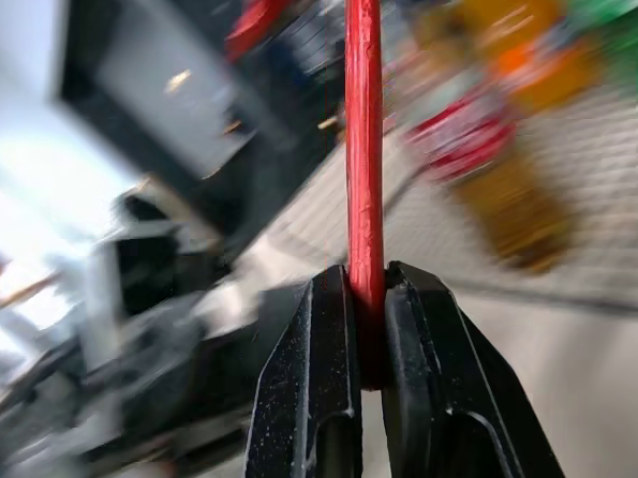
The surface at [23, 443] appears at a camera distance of 175 millimetres.
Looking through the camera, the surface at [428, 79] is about 207 millimetres away.
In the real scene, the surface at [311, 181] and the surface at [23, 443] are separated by 614 millimetres, point to point.
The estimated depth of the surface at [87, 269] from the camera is 181 millimetres.
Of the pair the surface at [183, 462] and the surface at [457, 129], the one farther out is the surface at [457, 129].
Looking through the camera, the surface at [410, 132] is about 217 millimetres away.
